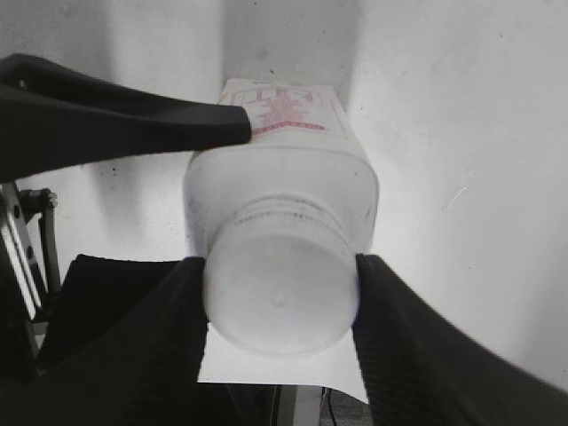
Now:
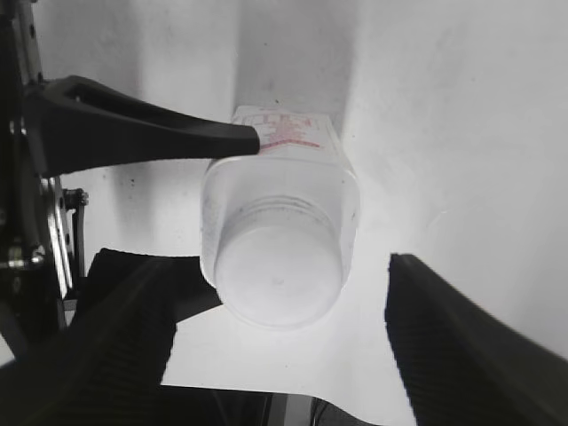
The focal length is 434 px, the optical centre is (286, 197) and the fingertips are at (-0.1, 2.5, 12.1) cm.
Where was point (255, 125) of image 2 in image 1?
[246, 104]
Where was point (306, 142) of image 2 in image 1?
[308, 124]
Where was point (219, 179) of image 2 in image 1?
[205, 177]
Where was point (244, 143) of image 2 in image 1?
[232, 130]
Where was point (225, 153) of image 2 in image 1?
[210, 143]
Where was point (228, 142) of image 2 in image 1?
[212, 130]
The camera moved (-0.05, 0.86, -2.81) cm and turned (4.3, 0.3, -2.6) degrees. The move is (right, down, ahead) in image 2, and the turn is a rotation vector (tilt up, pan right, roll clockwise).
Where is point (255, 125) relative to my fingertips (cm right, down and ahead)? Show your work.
Same point in image 1: (246, 104)
Lens distortion: small
Corrected for the turn = (246, 104) rotated by (-4.3, -0.3, 2.6) degrees = (248, 136)
Shift in y = 136 - 125 = 11 px
Pixels from centre = 136 - 197 = -61 px
Depth = (focal length · move down - pixels from centre · move ahead) / shift = (434 · 0.86 - (-61) · (-2.81)) / 11 = (373.24 - 171.41) / 11 = 201.83 / 11 = 18.3 cm
Right of the camera = (x - centre x) · depth / focal length = (255 - 286) · 18.3 / 434 = -1.3 cm
Down from the camera = (y - centre y) · depth / focal length = (125 - 197) · 18.3 / 434 = -3.0 cm
Offset = (right, down, depth) - fingertips = (-1.3, -3.0, 18.3) - (-0.1, 2.5, 12.1) = (-1.2, -5.5, 6.2) cm
Between the fingers? no
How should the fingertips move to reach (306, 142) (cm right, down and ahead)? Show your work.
Same point in image 1: (308, 124)
Lens distortion: small
Corrected for the turn = (308, 124) rotated by (-4.3, -0.3, 2.6) degrees = (308, 158)
Shift in y = 158 - 142 = 16 px
Pixels from centre = 158 - 197 = -39 px
Depth = (focal length · move down - pixels from centre · move ahead) / shift = (434 · 0.86 - (-39) · (-2.81)) / 16 = (373.24 - 109.59) / 16 = 263.65 / 16 = 16.5 cm
Right of the camera = (x - centre x) · depth / focal length = (306 - 286) · 16.5 / 434 = 0.8 cm
Down from the camera = (y - centre y) · depth / focal length = (142 - 197) · 16.5 / 434 = -2.1 cm
Offset = (right, down, depth) - fingertips = (0.8, -2.1, 16.5) - (-0.1, 2.5, 12.1) = (0.9, -4.6, 4.4) cm
Between the fingers? no
